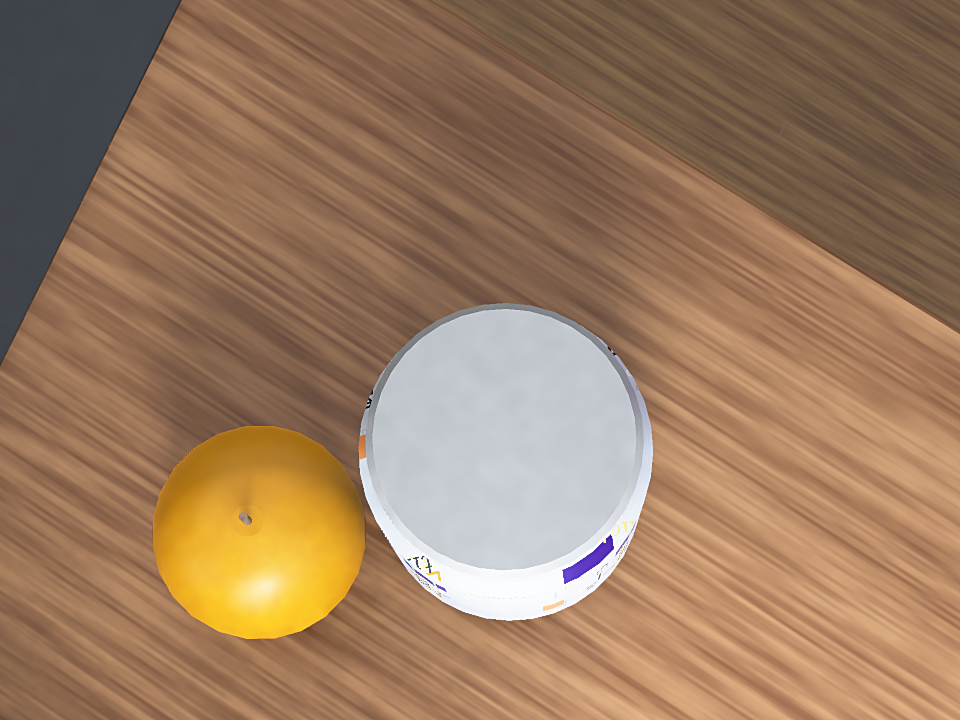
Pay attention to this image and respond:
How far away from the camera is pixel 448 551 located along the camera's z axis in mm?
616

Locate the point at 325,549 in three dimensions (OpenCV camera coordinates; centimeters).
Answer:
(-4.4, 5.4, 67.8)

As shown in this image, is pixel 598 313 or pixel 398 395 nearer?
pixel 398 395

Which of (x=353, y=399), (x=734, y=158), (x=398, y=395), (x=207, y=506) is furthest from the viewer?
(x=734, y=158)

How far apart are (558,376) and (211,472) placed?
0.12m

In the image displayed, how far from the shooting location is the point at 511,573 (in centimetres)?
61.5

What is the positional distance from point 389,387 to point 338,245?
12.9 centimetres

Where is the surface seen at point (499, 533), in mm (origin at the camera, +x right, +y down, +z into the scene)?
(5, 45, 616)

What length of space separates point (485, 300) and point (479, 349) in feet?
0.38

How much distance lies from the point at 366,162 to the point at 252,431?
105mm

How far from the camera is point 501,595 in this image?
0.63m

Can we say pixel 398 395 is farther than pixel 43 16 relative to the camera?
No

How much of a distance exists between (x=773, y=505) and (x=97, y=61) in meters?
0.25

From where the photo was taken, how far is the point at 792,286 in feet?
2.42

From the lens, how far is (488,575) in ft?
2.02

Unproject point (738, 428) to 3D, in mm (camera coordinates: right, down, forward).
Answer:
(79, 21, 731)

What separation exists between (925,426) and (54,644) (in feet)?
0.89

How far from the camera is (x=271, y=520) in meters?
0.67

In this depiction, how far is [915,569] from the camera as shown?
72.1 cm

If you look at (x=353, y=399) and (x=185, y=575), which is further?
(x=353, y=399)

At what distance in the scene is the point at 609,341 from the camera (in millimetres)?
737

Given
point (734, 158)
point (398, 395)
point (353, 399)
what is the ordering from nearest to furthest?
point (398, 395)
point (353, 399)
point (734, 158)

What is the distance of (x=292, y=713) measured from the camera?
2.358ft
